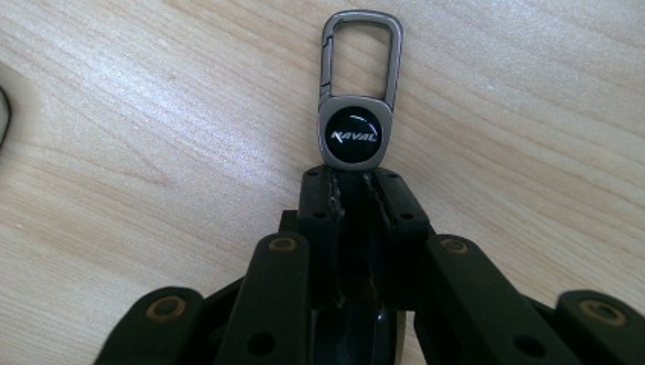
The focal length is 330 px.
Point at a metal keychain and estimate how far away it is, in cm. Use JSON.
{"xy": [355, 116], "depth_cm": 8.1}
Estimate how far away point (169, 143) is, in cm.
10.4
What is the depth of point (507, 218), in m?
0.110
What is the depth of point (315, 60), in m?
0.095
